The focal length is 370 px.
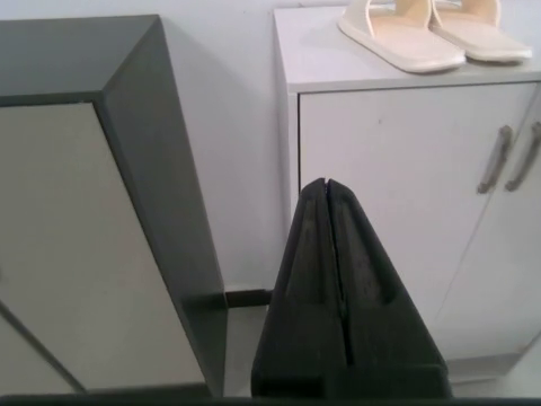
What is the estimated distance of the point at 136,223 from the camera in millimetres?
494

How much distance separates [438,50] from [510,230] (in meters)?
0.299

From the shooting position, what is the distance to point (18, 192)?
45.5 centimetres

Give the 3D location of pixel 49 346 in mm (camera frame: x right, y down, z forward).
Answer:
(-385, 251, 662)

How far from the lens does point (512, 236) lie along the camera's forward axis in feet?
1.721

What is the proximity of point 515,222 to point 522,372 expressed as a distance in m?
0.594

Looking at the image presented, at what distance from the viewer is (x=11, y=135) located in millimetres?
409

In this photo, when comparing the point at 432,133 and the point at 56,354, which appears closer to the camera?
the point at 432,133

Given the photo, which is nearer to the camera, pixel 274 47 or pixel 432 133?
pixel 432 133

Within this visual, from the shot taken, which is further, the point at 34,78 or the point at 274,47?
the point at 274,47

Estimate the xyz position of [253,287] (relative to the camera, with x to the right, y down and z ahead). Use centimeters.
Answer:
(-4.7, 23.8, 104.3)

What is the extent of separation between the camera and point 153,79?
0.558 metres

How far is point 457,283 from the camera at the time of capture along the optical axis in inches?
23.50

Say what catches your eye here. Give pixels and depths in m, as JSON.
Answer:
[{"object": "door handle", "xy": [496, 160], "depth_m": 0.439}]

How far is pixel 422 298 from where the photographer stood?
615mm

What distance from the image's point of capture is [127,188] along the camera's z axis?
459 mm

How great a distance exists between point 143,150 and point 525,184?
50.7 centimetres

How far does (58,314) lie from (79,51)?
0.401 meters
